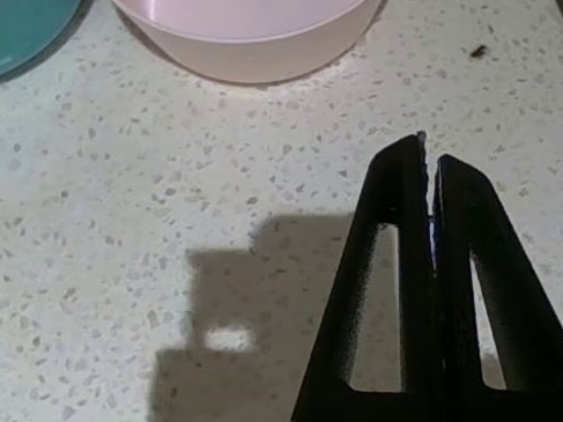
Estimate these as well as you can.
What's the as-the-crow-flies distance from the surface at <474, 19> to the surface at <90, 95>? Use a full sentence. The vector from the surface at <474, 19> to the surface at <90, 95> has a length of 15 centimetres.
What's the as-the-crow-flies distance from the surface at <249, 263> to the surface at <128, 236>? Use a full sentence. The vector from the surface at <249, 263> to the surface at <128, 236> has a length of 4 centimetres.
What's the as-the-crow-flies distance from the surface at <138, 416> to the surface at <331, 119>? Use a full sentence. The vector from the surface at <138, 416> to the surface at <331, 119> has a length of 12 centimetres.
Am I right that the surface at <331, 119> is closer to the camera than the surface at <138, 416>, or not? Return a boolean. False
For this image, determine the depth of the surface at <249, 263>. Use a full sentence. Relative to the camera, the surface at <249, 263> sits at a depth of 26 centimetres.
